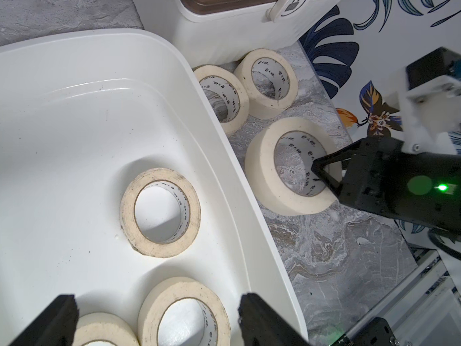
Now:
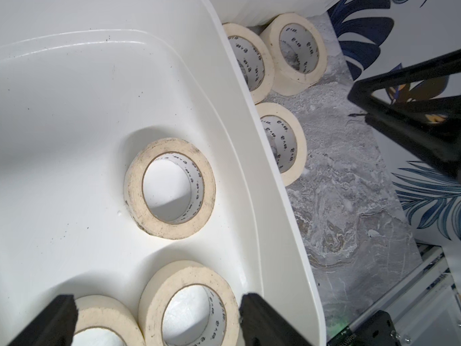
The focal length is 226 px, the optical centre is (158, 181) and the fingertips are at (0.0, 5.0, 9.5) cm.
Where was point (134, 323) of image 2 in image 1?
[132, 336]
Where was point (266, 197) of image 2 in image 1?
[244, 214]
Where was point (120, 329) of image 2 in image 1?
[120, 342]
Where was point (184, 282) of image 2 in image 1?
[176, 296]
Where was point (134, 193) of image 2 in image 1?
[127, 218]
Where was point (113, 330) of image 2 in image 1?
[113, 343]
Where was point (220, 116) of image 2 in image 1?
[200, 145]
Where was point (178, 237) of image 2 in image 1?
[168, 255]
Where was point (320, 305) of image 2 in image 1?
[300, 312]
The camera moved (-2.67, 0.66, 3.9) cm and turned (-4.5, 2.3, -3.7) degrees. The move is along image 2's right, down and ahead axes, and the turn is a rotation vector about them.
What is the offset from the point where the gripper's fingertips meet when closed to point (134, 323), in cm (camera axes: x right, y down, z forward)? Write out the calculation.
Match in image 1: (132, 336)
Lens distortion: small, but non-square pixels can throw off triangulation
Depth by eye ≈ 23.6 cm
Right of the camera ≈ -2.5 cm
Down from the camera ≈ 13.9 cm
Offset = (right, down, depth) - fingertips = (-2.5, 13.9, 23.6) - (0.0, 5.0, 9.5) = (-2.5, 8.9, 14.1) cm
Between the fingers? no
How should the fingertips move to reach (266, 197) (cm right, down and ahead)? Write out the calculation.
Match in image 1: (244, 214)
Lens distortion: small
Without the rotation = (244, 214) rotated by (4.5, -2.3, 3.7) degrees = (231, 201)
Parallax in x = 231 - 266 = -35 px
Pixels from centre = 231 - 158 = 73 px
Depth = (focal length · move right - pixels from centre · move ahead) / parallax = (226 · (-2.67) - 73 · 3.9) / (-35) = (-603.42 - 284.7) / (-35) = -888.12 / (-35) = 25.4 cm
Right of the camera = (x - centre x) · depth / focal length = (266 - 158) · 25.4 / 226 = 12.1 cm
Down from the camera = (y - centre y) · depth / focal length = (197 - 181) · 25.4 / 226 = 1.8 cm
Offset = (right, down, depth) - fingertips = (12.1, 1.8, 25.4) - (0.0, 5.0, 9.5) = (12.1, -3.2, 15.9) cm
Between the fingers? no
